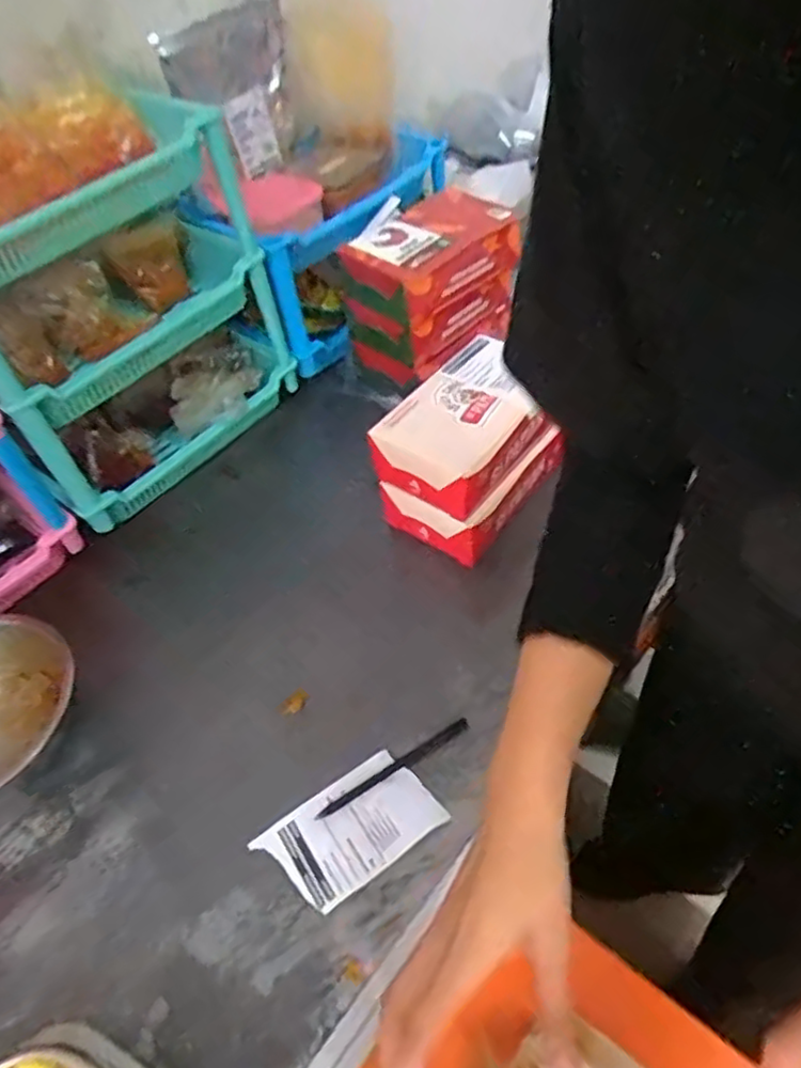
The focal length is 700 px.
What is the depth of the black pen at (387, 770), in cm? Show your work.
Edge pixels: (316, 816), (467, 723)
True span across the line of sight ≈ 14.3 cm
Apparent span = √((467 - 316)² + (816 - 723)²) = 177 px
Distance = focal length × true span / apparent span = 700 × 14.3 / 177 = 56.6 cm
